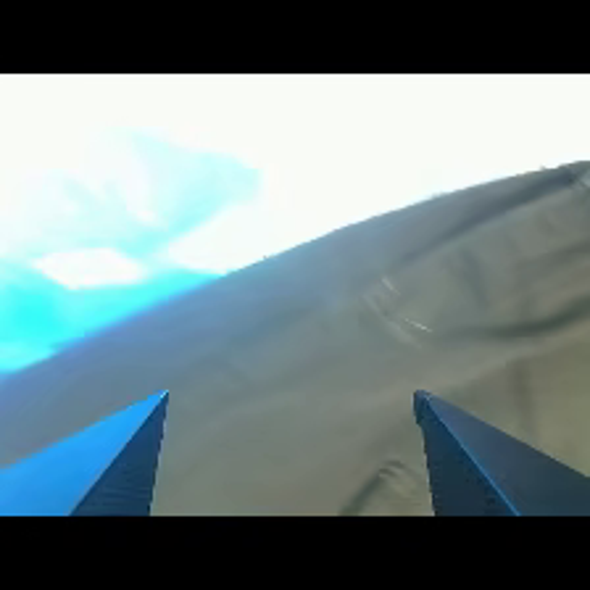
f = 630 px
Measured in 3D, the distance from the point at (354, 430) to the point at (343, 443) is 1cm.
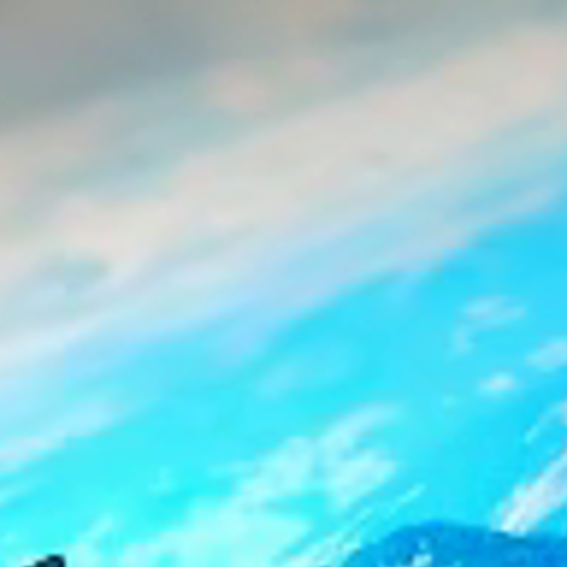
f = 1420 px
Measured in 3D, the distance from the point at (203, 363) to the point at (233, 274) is 4cm.
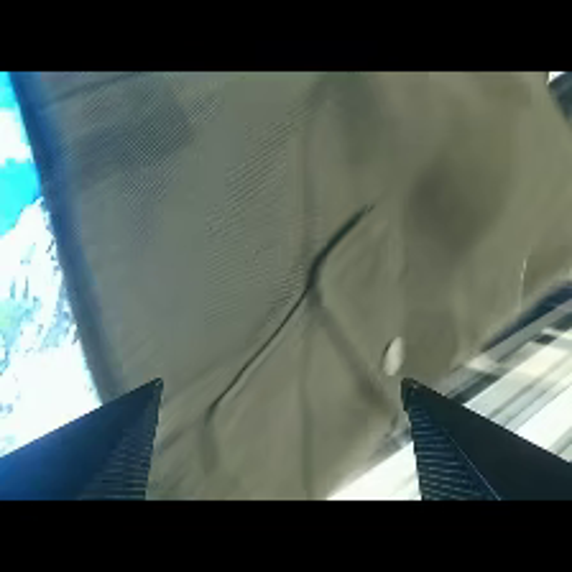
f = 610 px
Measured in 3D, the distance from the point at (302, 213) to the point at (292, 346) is 7cm.
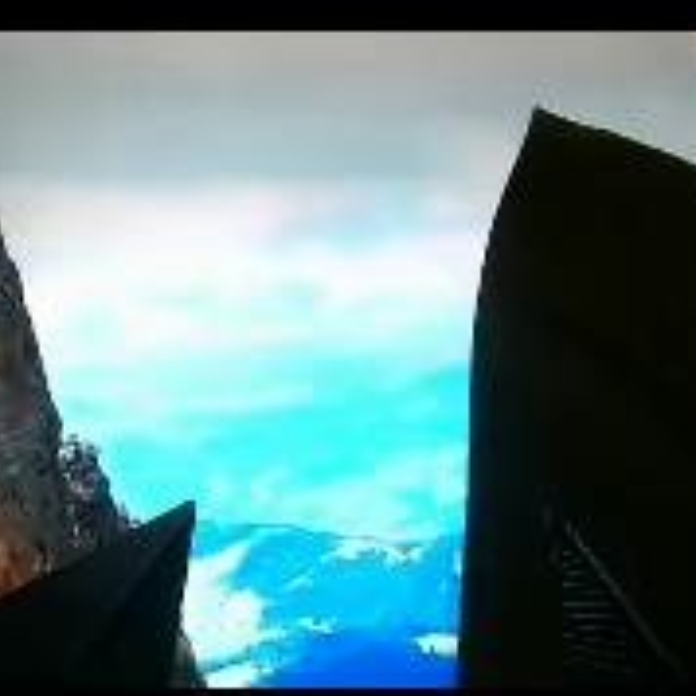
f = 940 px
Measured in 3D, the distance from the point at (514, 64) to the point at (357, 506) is 32cm.
